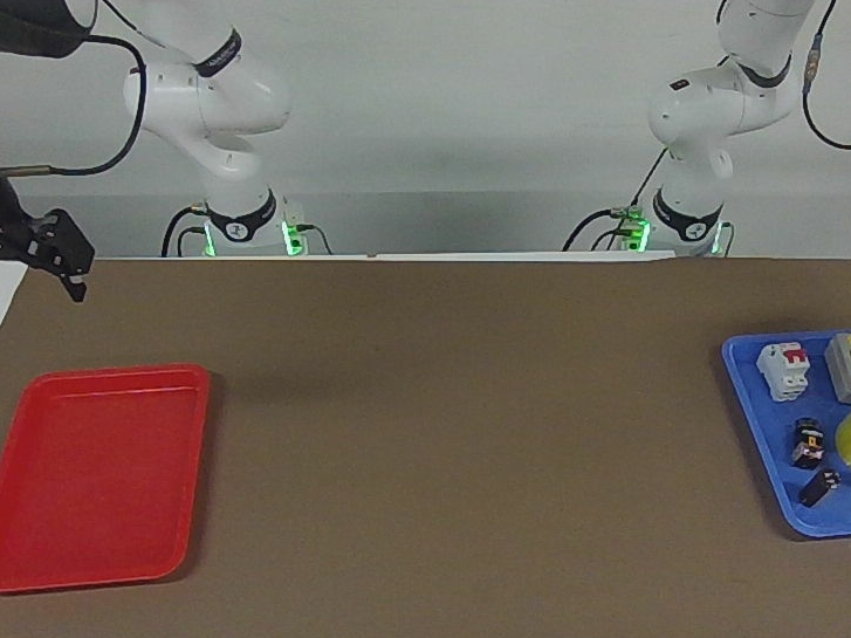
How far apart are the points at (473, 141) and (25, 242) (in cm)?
130.4
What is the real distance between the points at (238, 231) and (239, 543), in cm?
60.5
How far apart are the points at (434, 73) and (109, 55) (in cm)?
70.4
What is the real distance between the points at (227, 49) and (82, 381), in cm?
52.5
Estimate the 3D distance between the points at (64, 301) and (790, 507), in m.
1.15
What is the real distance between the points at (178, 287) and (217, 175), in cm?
19.7
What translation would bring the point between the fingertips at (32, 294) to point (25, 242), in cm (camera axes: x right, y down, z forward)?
4.1, -3.4, -7.7
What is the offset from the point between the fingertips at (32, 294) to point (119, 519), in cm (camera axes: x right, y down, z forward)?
-2.7, 26.2, 23.4
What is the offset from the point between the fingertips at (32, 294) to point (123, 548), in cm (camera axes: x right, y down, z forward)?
-1.0, 29.6, 20.8
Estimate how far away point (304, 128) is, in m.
1.73
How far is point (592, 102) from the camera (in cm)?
169.7
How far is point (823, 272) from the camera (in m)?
1.24
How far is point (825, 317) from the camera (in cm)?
117.8
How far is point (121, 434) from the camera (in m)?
1.02
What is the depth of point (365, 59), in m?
1.59
